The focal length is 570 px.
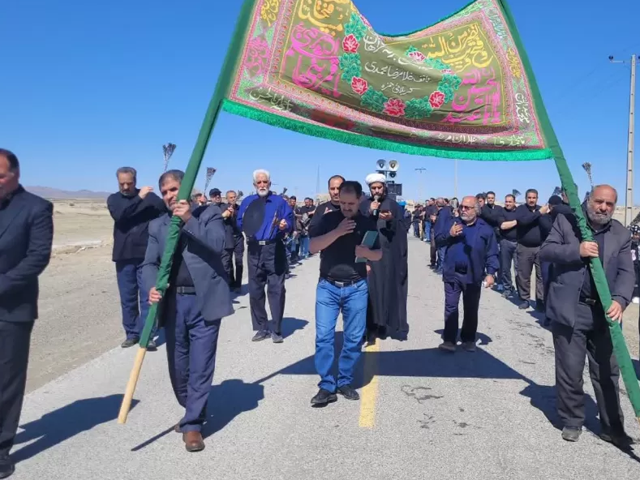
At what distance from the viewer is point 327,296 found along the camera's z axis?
209 inches

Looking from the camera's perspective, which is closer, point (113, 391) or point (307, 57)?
point (307, 57)

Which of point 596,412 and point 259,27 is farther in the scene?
point 596,412

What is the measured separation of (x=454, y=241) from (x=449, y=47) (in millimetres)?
3051

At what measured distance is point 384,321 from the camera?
25.0ft

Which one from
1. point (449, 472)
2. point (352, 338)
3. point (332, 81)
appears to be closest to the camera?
point (449, 472)

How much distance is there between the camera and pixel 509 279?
12.1 metres

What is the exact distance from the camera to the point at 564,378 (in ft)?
14.7

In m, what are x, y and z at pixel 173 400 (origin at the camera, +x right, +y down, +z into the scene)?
(-1.29, 1.42, 5.27)

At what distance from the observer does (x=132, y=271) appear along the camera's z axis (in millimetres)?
7514

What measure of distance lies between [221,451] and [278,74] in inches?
112

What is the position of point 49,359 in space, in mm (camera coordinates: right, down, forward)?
(-3017, 1333, 6758)

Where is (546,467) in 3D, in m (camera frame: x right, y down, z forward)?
(1.56, 1.57, 3.91)

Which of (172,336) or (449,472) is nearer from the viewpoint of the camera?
(449,472)

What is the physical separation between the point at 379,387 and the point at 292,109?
2905mm

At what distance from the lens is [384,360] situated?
22.4 ft

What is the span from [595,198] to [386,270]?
142 inches

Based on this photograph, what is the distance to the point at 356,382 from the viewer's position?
19.5ft

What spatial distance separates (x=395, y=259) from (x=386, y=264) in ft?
0.53

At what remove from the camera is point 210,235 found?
14.7ft

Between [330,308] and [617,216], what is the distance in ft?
197

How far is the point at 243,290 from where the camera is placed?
12.6 metres

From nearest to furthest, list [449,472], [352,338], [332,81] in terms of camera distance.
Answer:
[449,472]
[332,81]
[352,338]
